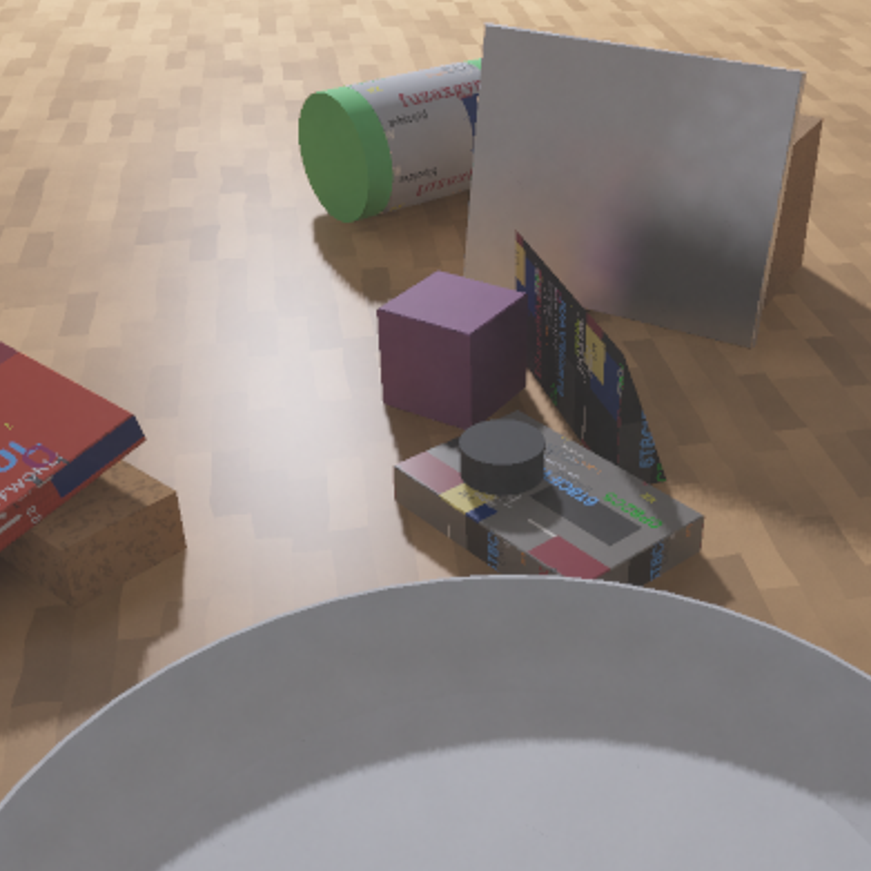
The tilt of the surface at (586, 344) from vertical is 0°.
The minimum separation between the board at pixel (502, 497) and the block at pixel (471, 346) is 0.018m.
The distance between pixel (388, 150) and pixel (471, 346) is 0.210m.
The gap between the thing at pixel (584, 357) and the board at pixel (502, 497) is 0.005m.
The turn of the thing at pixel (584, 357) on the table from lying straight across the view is 75°.
